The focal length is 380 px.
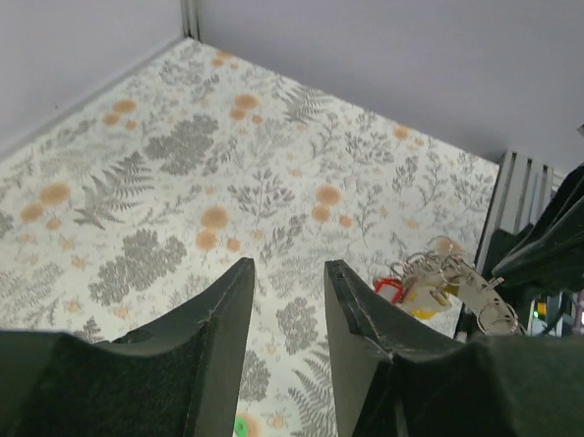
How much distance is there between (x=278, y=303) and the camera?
0.50 metres

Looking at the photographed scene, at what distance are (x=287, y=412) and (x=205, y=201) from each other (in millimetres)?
316

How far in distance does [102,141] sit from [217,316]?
640mm

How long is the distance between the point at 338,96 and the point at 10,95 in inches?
23.08

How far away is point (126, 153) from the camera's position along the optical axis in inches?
24.57

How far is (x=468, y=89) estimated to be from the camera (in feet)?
2.26

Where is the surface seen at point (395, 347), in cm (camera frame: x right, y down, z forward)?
(1.8, 2.3, 6.7)

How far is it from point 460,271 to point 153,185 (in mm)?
480

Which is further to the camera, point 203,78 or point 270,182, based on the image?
point 203,78

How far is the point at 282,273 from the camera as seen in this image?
52.3 centimetres

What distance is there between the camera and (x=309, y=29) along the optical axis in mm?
753

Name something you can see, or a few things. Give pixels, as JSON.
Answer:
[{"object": "red key", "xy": [387, 291]}]

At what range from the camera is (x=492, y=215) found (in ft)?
2.04

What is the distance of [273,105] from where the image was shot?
73.8cm

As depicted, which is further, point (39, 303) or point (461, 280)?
point (39, 303)

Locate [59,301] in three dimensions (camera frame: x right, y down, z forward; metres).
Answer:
(-0.286, 0.103, 0.468)

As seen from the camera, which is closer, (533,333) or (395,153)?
(533,333)

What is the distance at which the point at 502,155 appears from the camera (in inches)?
28.97
